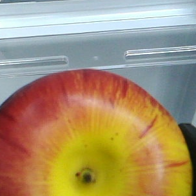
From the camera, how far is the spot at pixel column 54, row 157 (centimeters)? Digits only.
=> 9.4
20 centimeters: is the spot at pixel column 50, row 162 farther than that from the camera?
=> no
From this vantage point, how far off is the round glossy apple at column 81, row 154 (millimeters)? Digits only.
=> 97
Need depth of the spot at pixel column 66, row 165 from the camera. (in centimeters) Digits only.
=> 9.5
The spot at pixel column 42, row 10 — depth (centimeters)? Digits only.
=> 32.9
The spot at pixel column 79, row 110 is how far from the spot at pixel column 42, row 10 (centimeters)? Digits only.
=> 25.6
